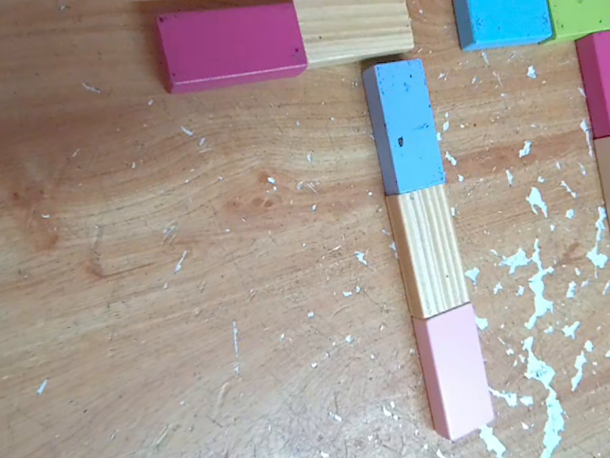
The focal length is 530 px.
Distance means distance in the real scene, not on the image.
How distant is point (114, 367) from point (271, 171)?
10.1 centimetres

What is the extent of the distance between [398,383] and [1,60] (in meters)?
0.218

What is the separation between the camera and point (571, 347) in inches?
12.07

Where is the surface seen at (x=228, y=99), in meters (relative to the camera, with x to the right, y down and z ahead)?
(-0.033, -0.055, 0.243)

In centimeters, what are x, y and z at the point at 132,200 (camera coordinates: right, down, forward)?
(-7.0, -1.2, 22.9)

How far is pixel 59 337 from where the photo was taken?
221mm

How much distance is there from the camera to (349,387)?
0.853ft

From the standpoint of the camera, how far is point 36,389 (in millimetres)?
218

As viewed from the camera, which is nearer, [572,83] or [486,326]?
[486,326]

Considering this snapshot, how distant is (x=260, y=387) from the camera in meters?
0.246

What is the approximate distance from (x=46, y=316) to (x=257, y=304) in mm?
83

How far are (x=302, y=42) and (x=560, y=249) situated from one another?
0.629 ft

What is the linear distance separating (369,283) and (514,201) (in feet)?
0.335

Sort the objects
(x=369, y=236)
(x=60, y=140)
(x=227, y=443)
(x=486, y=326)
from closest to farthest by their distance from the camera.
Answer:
(x=60, y=140) → (x=227, y=443) → (x=369, y=236) → (x=486, y=326)

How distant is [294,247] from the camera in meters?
0.251

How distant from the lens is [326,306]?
257mm

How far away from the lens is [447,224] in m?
0.265

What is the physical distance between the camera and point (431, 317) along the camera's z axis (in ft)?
0.859

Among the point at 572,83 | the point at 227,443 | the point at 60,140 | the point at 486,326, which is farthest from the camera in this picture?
the point at 572,83

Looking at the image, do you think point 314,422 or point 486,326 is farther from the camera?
point 486,326

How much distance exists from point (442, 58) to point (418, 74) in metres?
0.032

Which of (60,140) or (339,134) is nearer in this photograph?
(60,140)

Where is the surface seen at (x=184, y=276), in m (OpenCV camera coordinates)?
(-0.050, 0.019, 0.236)
